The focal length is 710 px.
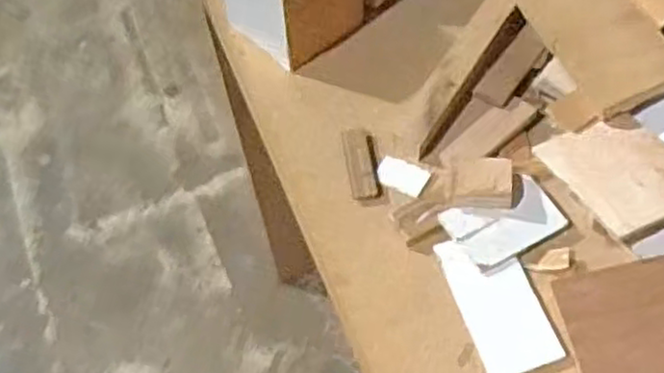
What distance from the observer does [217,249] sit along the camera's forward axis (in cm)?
145.9

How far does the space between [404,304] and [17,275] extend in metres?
1.198

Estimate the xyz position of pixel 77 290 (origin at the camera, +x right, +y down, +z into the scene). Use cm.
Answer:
(-50.8, 20.8, 144.9)

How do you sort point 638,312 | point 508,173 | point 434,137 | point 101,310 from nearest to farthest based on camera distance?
point 638,312 → point 508,173 → point 434,137 → point 101,310

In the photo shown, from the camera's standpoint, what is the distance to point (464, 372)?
447 millimetres

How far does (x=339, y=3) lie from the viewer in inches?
22.76

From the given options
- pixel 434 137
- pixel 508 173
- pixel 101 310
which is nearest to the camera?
pixel 508 173

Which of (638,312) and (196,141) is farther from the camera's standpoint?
(196,141)

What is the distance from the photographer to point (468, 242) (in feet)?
1.595

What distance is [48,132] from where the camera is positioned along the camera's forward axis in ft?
5.448

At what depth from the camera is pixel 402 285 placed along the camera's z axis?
1.585 feet

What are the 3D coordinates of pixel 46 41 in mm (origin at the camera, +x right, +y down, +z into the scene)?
(-697, -355, 1759)

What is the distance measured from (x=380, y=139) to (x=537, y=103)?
0.413 feet

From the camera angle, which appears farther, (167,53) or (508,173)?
(167,53)

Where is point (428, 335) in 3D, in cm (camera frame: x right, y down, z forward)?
(6.3, 9.7, 46.4)

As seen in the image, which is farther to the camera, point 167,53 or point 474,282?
point 167,53

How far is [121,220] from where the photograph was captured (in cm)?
151.4

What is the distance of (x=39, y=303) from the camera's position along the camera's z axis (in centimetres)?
142.8

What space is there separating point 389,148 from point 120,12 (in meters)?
1.452

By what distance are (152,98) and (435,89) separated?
1247 millimetres

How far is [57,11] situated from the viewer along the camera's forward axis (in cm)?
180.8

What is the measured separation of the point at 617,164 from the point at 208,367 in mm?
1005

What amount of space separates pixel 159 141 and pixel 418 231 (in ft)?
4.002
